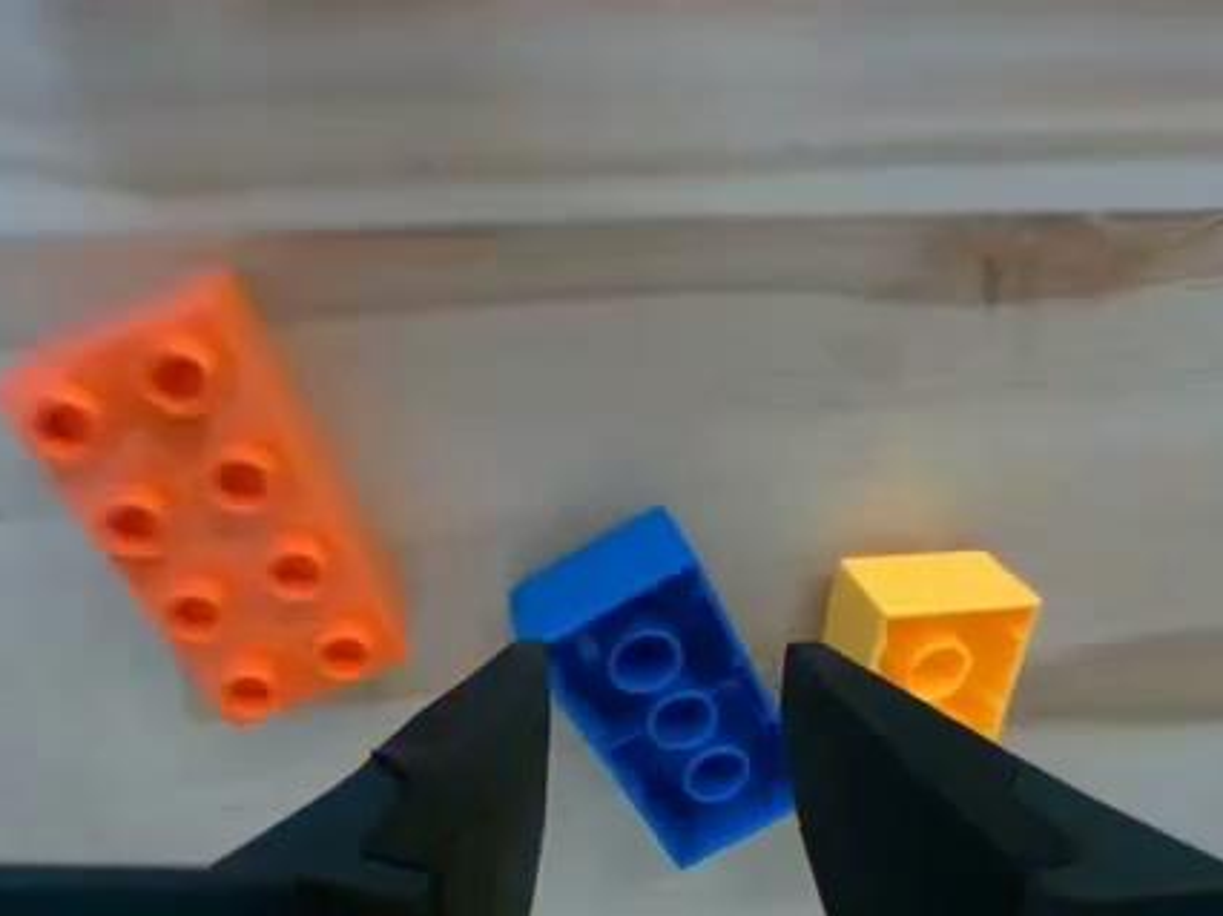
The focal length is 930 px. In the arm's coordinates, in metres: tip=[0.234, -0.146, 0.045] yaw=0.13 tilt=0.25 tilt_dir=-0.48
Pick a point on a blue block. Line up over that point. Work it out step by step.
Blue block: pixel (658, 690)
Spot straight below the gripper: (578, 465)
Error right in the image: about 0.007 m
Error up in the image: about -0.027 m
Image right, in the arm's axes = (cos(yaw), sin(yaw)) = (cos(0.13), sin(0.13)) = (0.992, 0.130)
Image up, in the arm's axes = (-sin(yaw), cos(yaw)) = (-0.130, 0.992)
Move = error right * image right + error up * image up = 0.007 * (0.992, 0.130) + (-0.027) * (-0.130, 0.992) = (0.010, -0.026) m
Goal = tip + move = (0.234, -0.146) + (0.010, -0.026) = (0.244, -0.172) m
Length of the move = sqrt(0.010^2 + (-0.026)^2) = 0.028 m
Lined up already (within 0.02 m)? 0.028 >= 0.02, so no
